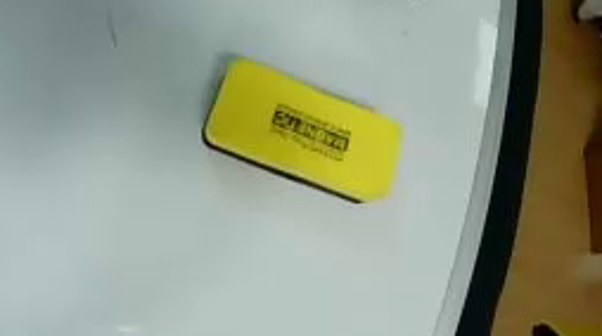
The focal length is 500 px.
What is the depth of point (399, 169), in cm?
30.8
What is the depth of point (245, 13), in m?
0.31
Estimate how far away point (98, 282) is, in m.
0.25
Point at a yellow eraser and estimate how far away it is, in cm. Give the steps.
Location: (271, 121)
Endpoints: (215, 98), (394, 167)
Span in the image = √((394 - 215)² + (167 - 98)²) = 192 px
Physical span ≈ 10.9 cm
Depth = focal length · physical span / span in the image = 500 · 10.9 / 192 = 28.4 cm
